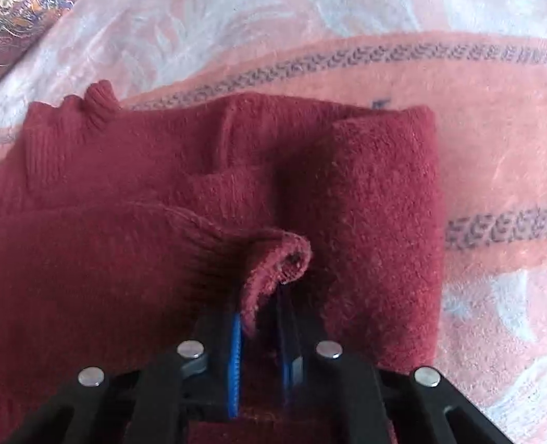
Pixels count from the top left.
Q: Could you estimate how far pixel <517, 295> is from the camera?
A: approx. 104 mm
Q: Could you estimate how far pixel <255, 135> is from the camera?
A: approx. 145 mm
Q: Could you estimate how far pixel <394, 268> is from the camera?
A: approx. 99 mm
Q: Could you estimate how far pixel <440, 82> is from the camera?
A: approx. 142 mm
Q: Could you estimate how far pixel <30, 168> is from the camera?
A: approx. 195 mm
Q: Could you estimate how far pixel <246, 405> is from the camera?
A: approx. 104 mm
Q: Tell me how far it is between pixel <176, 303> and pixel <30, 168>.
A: approx. 183 mm
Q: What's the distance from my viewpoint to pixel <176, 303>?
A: approx. 123 mm
